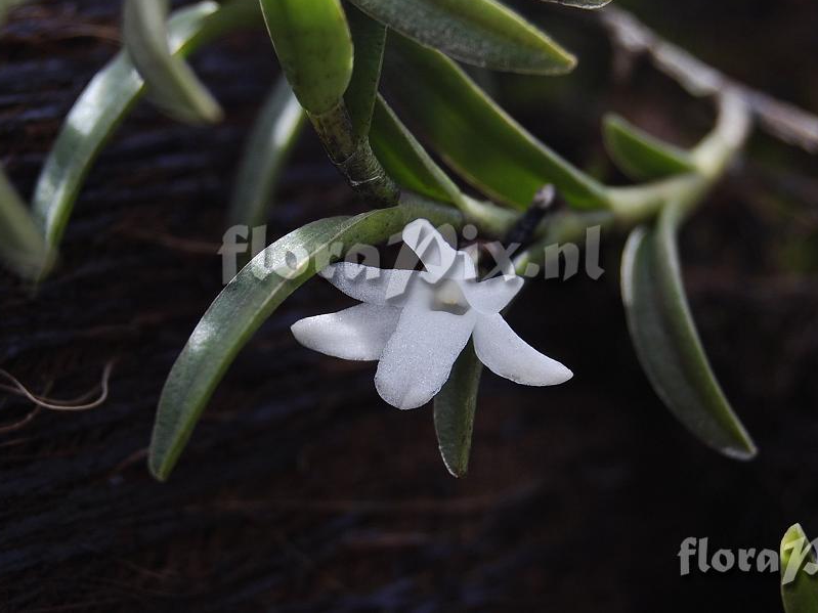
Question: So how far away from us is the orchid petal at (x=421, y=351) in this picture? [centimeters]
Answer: In camera coordinates, the orchid petal at (x=421, y=351) has a depth of 10.0cm.

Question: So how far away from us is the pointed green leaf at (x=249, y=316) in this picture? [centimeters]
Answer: In camera coordinates, the pointed green leaf at (x=249, y=316) has a depth of 9.8cm.

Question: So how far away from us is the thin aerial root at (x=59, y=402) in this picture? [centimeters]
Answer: In camera coordinates, the thin aerial root at (x=59, y=402) has a depth of 12.2cm.

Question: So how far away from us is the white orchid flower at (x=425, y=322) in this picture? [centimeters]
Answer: In camera coordinates, the white orchid flower at (x=425, y=322) has a depth of 10.1cm.

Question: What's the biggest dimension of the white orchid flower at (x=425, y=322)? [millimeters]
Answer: The longest side of the white orchid flower at (x=425, y=322) is approximately 23mm.

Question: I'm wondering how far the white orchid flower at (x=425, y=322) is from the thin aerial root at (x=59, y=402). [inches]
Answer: The 3D distance between the thin aerial root at (x=59, y=402) and the white orchid flower at (x=425, y=322) comes to 1.6in.

